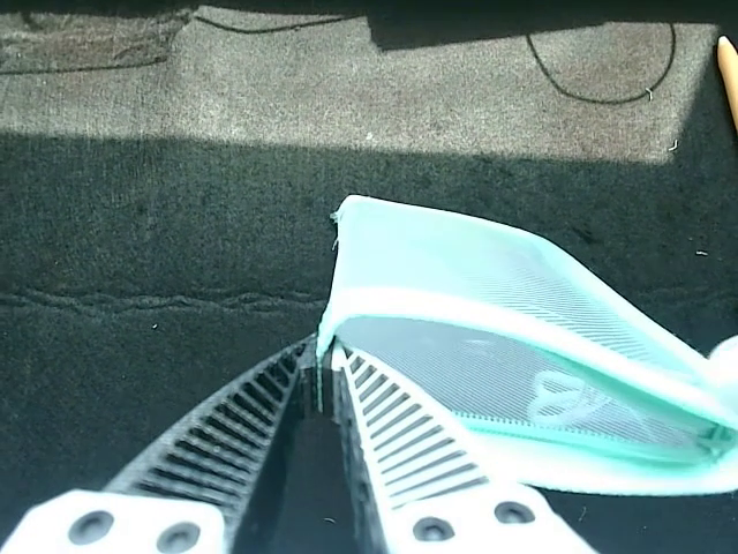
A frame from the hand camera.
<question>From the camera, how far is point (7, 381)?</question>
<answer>Depth: 30.0 cm.</answer>
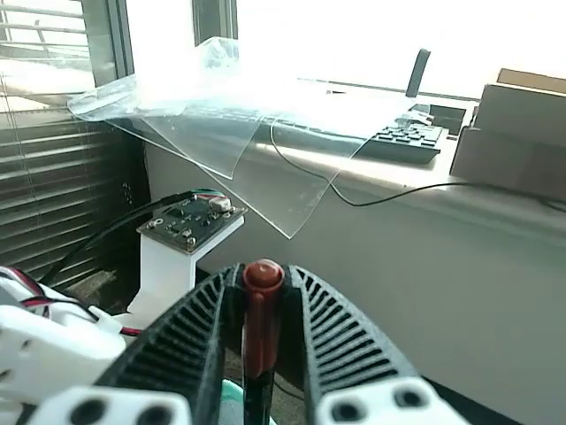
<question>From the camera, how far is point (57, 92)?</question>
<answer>Depth: 64.0 cm.</answer>
